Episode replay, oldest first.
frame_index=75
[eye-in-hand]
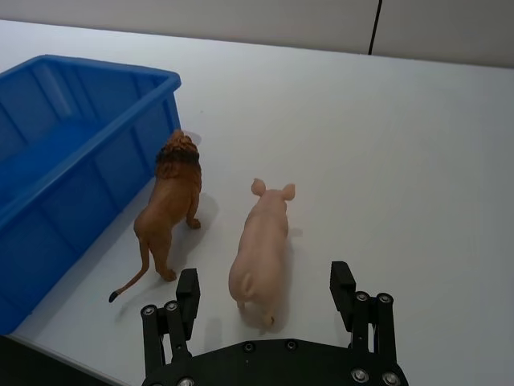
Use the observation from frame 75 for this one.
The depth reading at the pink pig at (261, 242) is 18.8cm.
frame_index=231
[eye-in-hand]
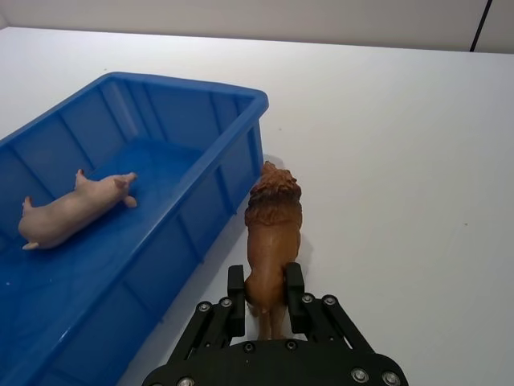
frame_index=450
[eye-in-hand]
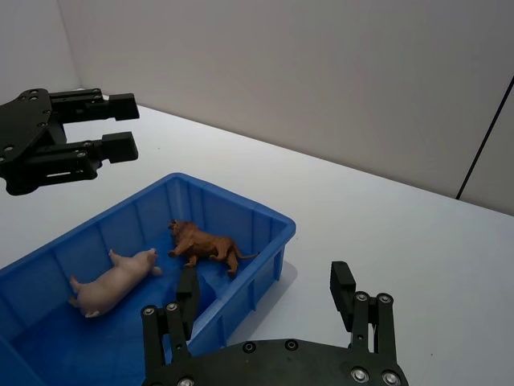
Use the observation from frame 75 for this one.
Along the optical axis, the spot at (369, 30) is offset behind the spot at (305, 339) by 26.6cm.
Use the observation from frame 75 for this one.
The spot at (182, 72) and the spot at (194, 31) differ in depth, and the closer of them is the spot at (182, 72).
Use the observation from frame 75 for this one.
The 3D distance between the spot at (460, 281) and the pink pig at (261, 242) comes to 14.2cm.
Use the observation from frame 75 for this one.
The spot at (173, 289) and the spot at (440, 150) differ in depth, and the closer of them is the spot at (173, 289).
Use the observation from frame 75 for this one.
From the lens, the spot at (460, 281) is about 21.4cm away.
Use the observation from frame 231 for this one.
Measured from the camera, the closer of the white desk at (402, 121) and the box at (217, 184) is the box.
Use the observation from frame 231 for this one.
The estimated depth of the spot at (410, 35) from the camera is 41.9cm.
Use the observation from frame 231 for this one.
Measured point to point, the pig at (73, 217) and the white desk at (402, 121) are 31.5cm apart.
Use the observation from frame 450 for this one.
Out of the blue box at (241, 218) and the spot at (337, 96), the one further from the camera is the spot at (337, 96).
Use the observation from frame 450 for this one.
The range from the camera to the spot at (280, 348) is 11.5cm.
